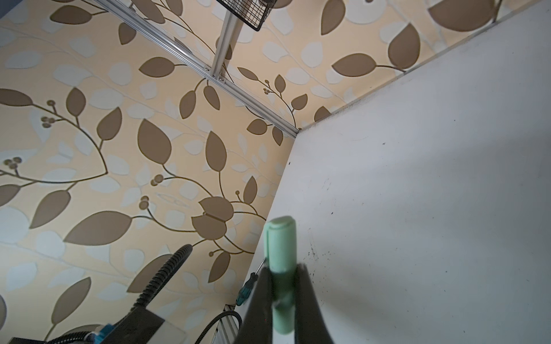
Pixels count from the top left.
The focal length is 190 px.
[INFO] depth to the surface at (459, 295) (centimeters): 22.6
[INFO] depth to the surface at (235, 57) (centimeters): 68.0
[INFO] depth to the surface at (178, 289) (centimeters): 66.2
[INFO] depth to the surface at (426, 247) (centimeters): 27.6
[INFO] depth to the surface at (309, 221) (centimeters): 52.5
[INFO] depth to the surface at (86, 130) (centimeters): 59.9
